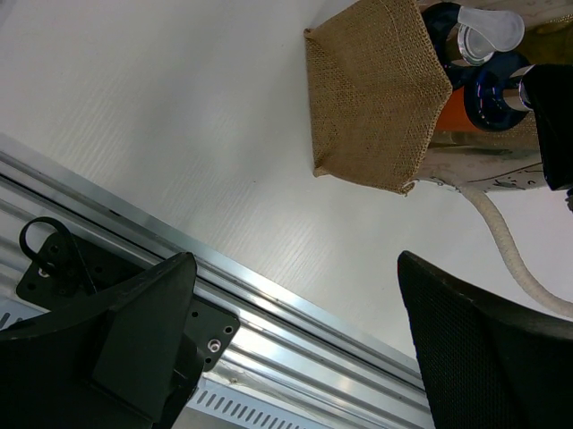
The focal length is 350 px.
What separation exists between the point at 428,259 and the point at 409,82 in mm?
259

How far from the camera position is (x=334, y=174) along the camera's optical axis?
0.307 m

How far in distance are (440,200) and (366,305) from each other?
0.151 m

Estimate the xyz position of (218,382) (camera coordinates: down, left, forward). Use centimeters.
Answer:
(18.5, 8.0, 38.4)

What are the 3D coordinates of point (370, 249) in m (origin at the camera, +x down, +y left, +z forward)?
(0.040, -0.091, 0.401)

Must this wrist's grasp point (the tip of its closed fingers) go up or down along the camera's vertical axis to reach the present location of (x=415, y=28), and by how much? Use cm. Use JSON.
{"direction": "up", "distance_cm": 12.5}

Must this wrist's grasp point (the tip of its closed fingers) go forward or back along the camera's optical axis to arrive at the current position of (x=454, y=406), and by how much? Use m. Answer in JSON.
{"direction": "back", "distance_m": 0.054}

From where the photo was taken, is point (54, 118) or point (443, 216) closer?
point (54, 118)

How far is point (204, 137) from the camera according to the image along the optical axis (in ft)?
1.069

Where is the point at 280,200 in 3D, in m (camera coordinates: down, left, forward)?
(-0.015, 0.011, 0.360)

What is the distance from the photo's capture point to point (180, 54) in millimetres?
304

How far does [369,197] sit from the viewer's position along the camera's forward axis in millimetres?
385

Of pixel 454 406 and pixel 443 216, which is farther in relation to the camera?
pixel 443 216

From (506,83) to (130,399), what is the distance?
0.864 feet

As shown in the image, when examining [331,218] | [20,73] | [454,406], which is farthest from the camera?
[331,218]

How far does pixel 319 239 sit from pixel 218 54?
0.678 ft

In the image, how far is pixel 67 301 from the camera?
320 millimetres

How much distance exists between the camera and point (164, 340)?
0.116 meters

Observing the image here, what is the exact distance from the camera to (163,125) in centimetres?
31.4

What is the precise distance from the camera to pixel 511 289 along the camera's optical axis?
0.473 m

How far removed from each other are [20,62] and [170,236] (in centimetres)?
18.5

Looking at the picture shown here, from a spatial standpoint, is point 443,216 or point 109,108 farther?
point 443,216

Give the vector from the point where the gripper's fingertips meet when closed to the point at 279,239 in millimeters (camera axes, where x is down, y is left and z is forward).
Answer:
(7, 13, 220)

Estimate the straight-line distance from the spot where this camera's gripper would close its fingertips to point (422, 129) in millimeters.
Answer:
129

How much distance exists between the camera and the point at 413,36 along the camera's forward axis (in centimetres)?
20.1

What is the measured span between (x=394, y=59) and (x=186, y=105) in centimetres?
18.5

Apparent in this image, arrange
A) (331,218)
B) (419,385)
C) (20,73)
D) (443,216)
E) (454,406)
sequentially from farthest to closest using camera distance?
(419,385), (443,216), (331,218), (20,73), (454,406)
